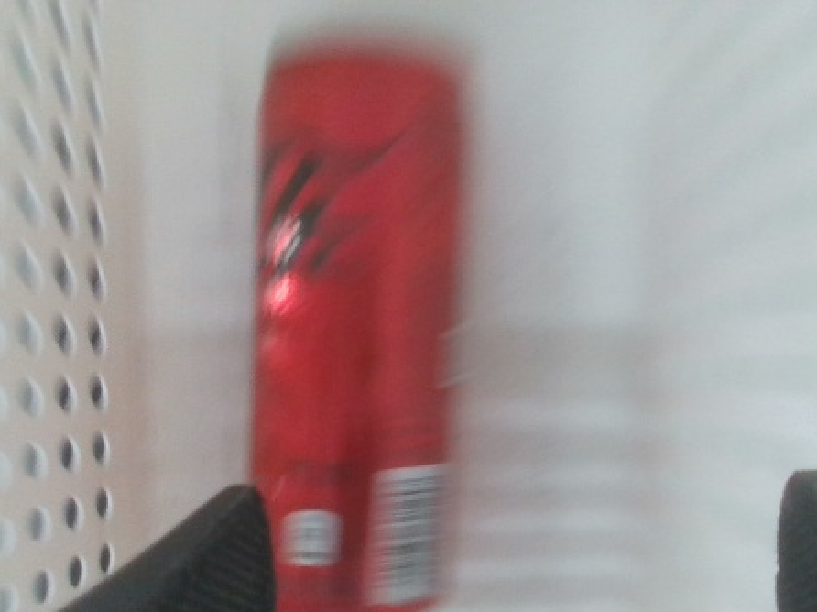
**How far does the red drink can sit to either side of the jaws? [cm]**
3.7 to the left

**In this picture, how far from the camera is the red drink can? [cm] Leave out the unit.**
19.4

